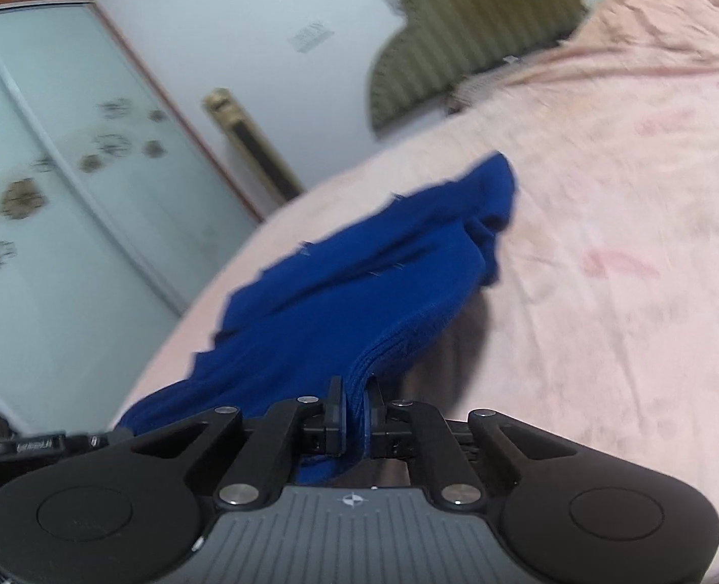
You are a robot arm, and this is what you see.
From where the picture was taken, the pink bedspread at x=634, y=270 is about 19.7 centimetres away.
The camera depth at the spot at pixel x=556, y=279 is 24.2 centimetres.
Given the spot at pixel x=191, y=77 and the spot at pixel x=603, y=58, the farther one from the lens is the spot at pixel x=191, y=77.
Measured from the camera, the spot at pixel x=115, y=92 is 126.1 centimetres away.
The photo places the spot at pixel x=112, y=260 at a depth of 105.4 centimetres.
The spot at pixel x=232, y=116 has a depth from the camera of 137.5 centimetres.
A straight line from the spot at pixel x=112, y=260 to the pink bedspread at x=634, y=270 would be 131.4 centimetres long.
In the real scene, the spot at pixel x=556, y=279 and the spot at pixel x=603, y=58 are separated by 54.4 centimetres, point to point.
